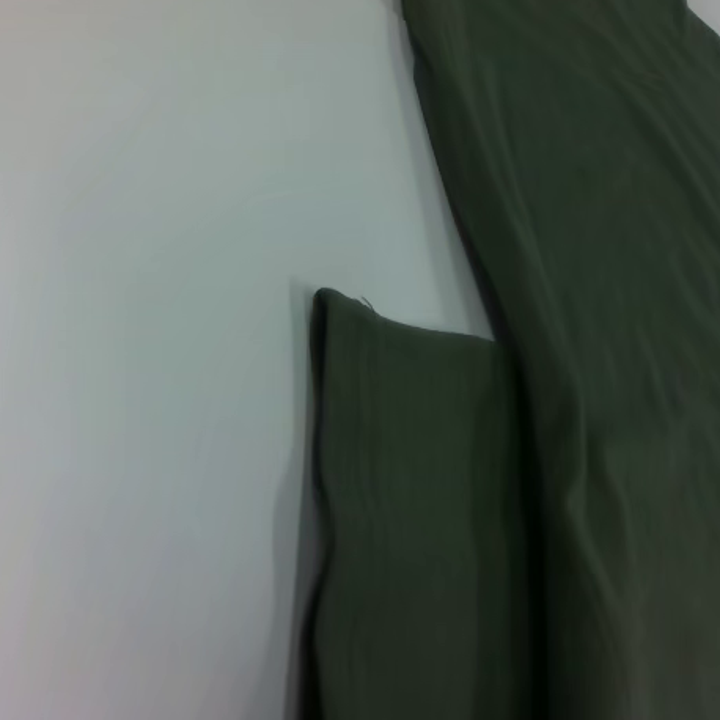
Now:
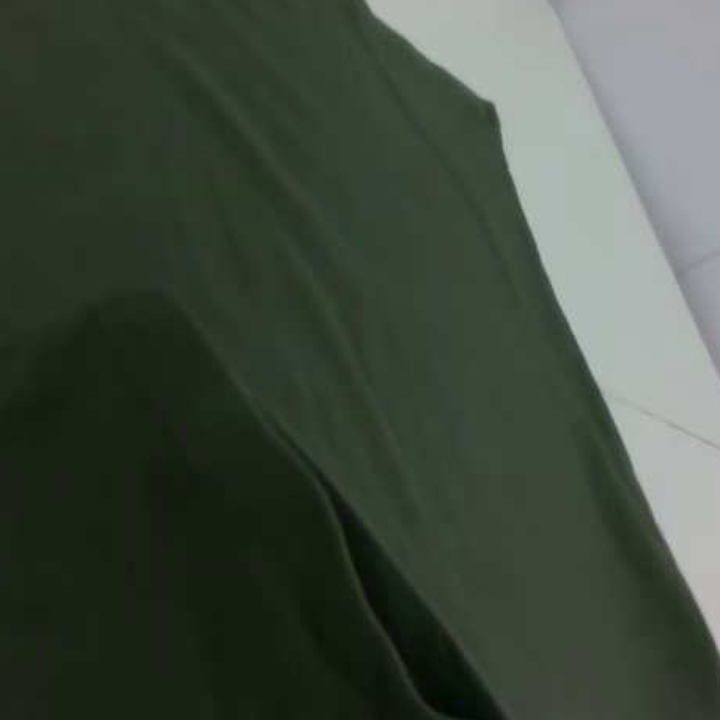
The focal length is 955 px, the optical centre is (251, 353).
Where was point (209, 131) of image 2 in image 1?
[666, 169]
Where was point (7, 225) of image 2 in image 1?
[559, 218]
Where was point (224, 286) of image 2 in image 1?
[689, 293]
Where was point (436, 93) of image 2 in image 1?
out of view
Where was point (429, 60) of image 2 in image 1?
out of view
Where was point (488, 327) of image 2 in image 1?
out of view
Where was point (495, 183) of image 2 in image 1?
out of view
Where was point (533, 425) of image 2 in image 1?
out of view
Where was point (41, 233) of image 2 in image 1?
[578, 228]
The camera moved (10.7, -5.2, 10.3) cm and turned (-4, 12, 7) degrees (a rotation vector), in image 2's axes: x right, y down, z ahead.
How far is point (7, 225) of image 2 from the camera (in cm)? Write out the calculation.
Same point in image 1: (559, 218)
Lens distortion: small
Corrected for the turn = (559, 218) rotated by (4, -12, -7) degrees = (330, 133)
Parallax in x = 330 - 7 = 323 px
Pixels from centre = 330 - 251 = 79 px
Depth = (focal length · move right - pixels from centre · move ahead) / parallax = (955 · 10.7 - 79 · 10.3) / 323 = (10218.5 - 813.7) / 323 = 9404.8 / 323 = 29.1 cm
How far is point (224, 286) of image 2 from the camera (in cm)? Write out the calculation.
Same point in image 1: (689, 293)
Lens distortion: small
Corrected for the turn = (689, 293) rotated by (4, -12, -7) degrees = (454, 194)
Parallax in x = 454 - 224 = 230 px
Pixels from centre = 454 - 251 = 203 px
Depth = (focal length · move right - pixels from centre · move ahead) / parallax = (955 · 10.7 - 203 · 10.3) / 230 = (10218.5 - 2090.9) / 230 = 8127.6 / 230 = 35.3 cm
